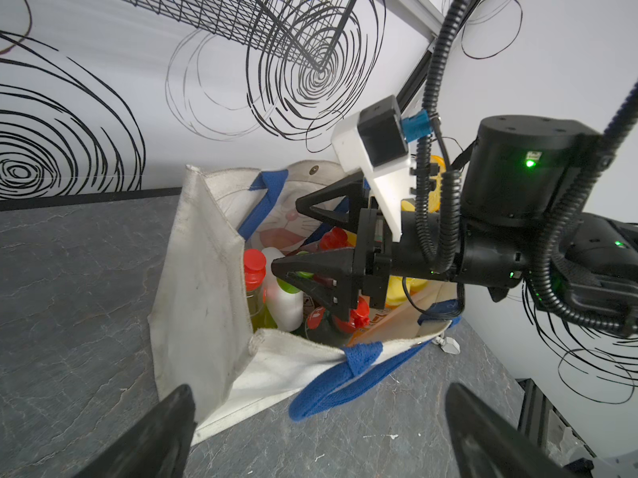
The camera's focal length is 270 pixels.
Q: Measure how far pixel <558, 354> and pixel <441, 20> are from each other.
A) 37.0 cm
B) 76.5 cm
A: B)
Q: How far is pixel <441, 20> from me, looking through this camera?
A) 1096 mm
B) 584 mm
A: B)
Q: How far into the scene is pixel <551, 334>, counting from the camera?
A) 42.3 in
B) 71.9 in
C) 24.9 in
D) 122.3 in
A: C)
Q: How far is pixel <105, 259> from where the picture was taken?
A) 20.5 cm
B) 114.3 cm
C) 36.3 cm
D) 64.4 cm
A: C)
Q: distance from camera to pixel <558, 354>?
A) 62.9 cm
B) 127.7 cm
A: A)
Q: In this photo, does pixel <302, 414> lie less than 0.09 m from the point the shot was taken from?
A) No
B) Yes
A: A)
